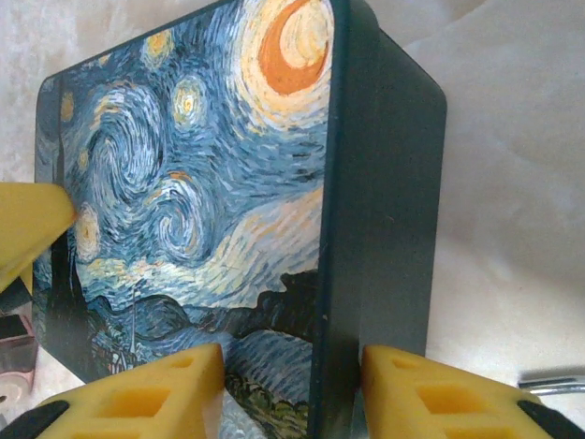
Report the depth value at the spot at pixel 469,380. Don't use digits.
Seventy-one millimetres.

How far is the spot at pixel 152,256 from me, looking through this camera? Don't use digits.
One hundred twelve millimetres.

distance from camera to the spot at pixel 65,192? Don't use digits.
One hundred forty-one millimetres.

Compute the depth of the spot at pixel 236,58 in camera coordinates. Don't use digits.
Eighty-nine millimetres.

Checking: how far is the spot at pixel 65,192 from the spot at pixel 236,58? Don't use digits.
Ninety-six millimetres.

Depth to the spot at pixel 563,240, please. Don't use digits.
One hundred ten millimetres.

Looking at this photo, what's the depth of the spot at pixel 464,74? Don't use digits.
One hundred twenty-seven millimetres.

